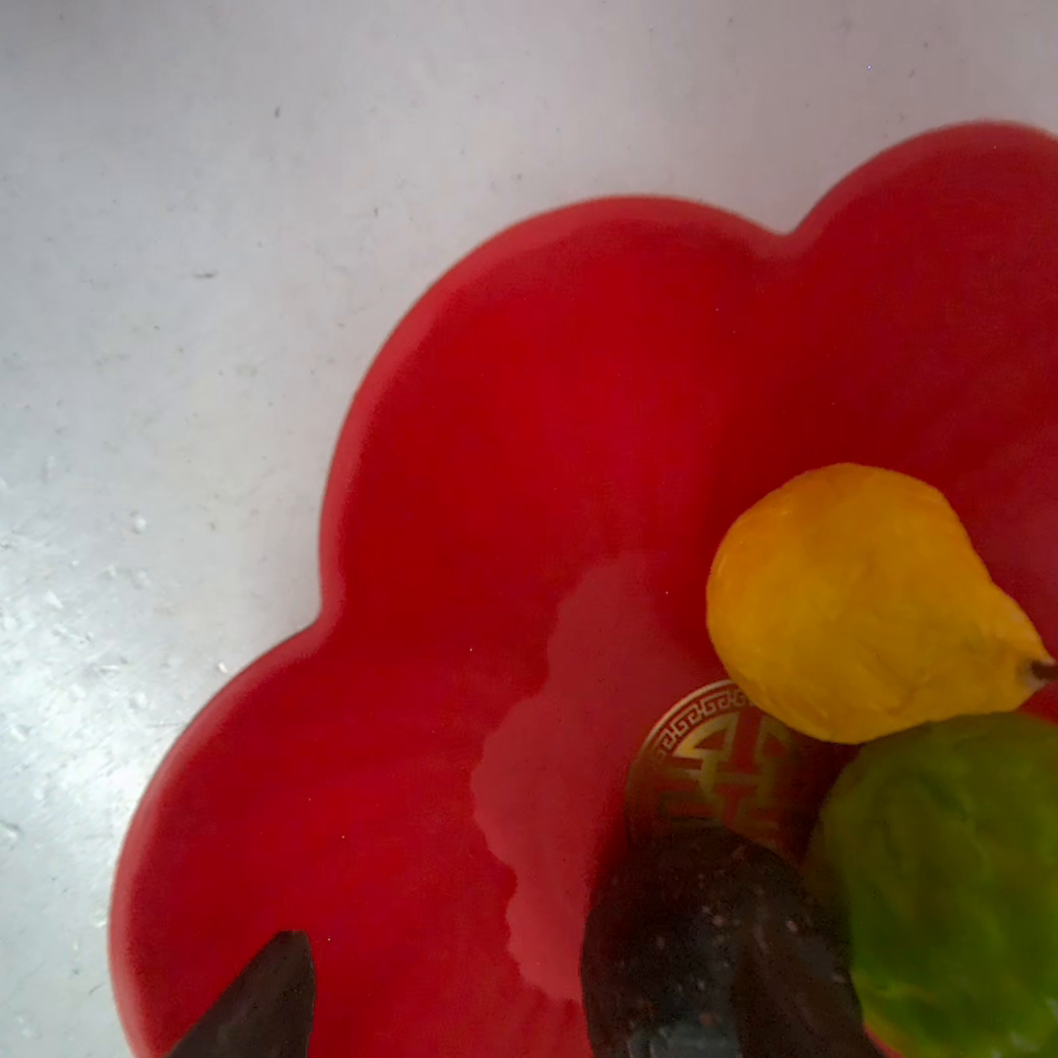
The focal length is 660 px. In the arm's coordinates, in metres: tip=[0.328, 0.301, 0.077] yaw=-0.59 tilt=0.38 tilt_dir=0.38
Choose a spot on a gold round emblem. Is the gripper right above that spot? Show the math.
Gold round emblem: at (712, 778)
Where the gripper would land: (462, 783)
Offset right in the image ≈ 0.065 m
Offset up in the image ≈ -0.007 m
Image right, in the arm's axes = (cos(yaw), sin(yaw)) = (cos(-0.59), sin(-0.59)) = (0.831, -0.556)
Image up, in the arm's axes = (-sin(yaw), cos(yaw)) = (0.556, 0.831)
Move = offset right × image right + offset up × image up = 0.065 × (0.831, -0.556) + (-0.007) × (0.556, 0.831) = (0.050, -0.042) m
New position = tip + move = (0.328, 0.301) + (0.050, -0.042) = (0.378, 0.259) m
Length of the move = √(0.050² + (-0.042)²) = 0.065 m
Lined up (within 0.02 m)? 0.065 ≥ 0.02, so no
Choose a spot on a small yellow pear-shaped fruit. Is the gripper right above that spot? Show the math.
Small yellow pear-shaped fruit: at (856, 603)
Where the gripper would land: (462, 783)
Offset right in the image ≈ 0.064 m
Offset up in the image ≈ 0.044 m
Image right, in the arm's axes = (cos(yaw), sin(yaw)) = (cos(-0.59), sin(-0.59)) = (0.831, -0.556)
Image up, in the arm's axes = (-sin(yaw), cos(yaw)) = (0.556, 0.831)
Move = offset right × image right + offset up × image up = 0.064 × (0.831, -0.556) + 0.044 × (0.556, 0.831) = (0.078, 0.001) m
New position = tip + move = (0.328, 0.301) + (0.078, 0.001) = (0.406, 0.302) m
Length of the move = √(0.078² + 0.001²) = 0.078 m
Lined up (within 0.02 m)? 0.078 ≥ 0.02, so no
